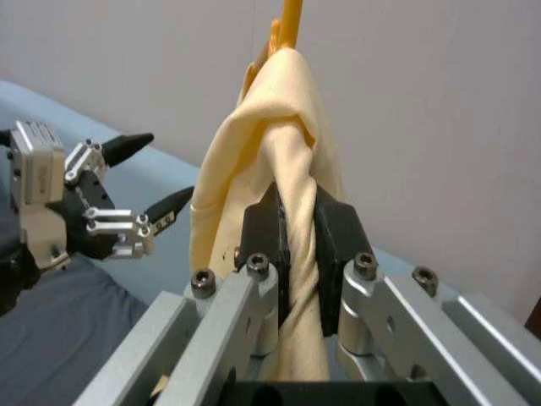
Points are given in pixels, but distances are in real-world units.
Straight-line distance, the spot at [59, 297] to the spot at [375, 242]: 960 millimeters.
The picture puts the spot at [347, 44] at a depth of 586 millimeters.
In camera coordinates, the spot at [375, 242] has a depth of 685 millimeters.
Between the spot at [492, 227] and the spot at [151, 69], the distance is 903 millimeters.
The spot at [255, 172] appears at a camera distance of 146 millimeters.
